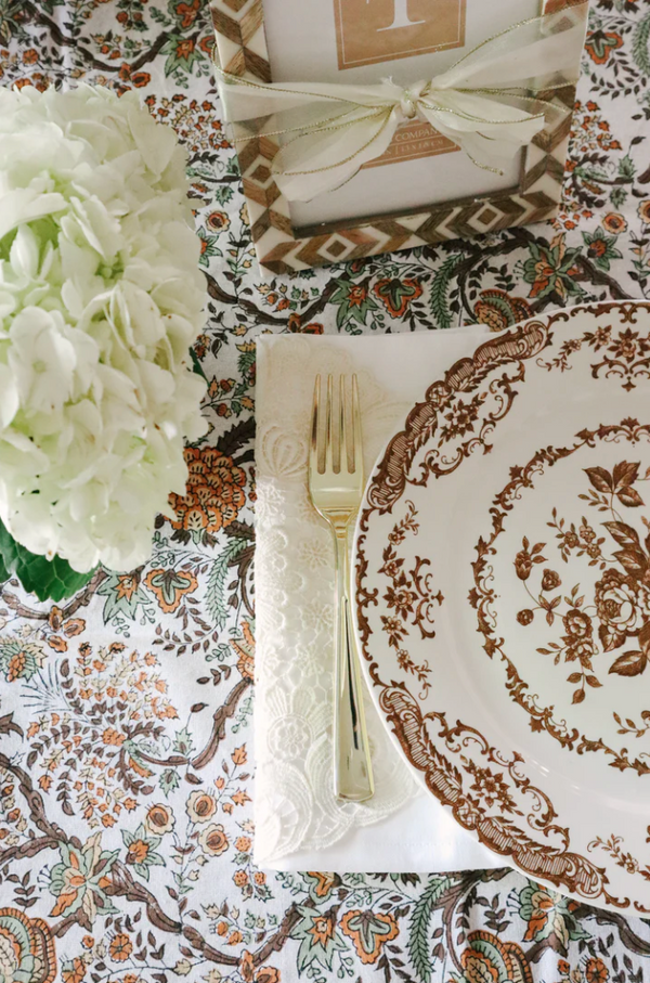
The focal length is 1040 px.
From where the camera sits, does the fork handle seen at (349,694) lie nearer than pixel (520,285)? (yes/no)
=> Yes.
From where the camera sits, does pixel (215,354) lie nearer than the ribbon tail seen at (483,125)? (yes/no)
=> No.
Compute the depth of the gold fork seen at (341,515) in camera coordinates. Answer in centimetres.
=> 47.0
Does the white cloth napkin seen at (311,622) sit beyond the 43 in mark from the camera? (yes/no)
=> No.
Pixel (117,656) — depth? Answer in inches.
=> 19.0
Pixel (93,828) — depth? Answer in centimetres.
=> 46.1
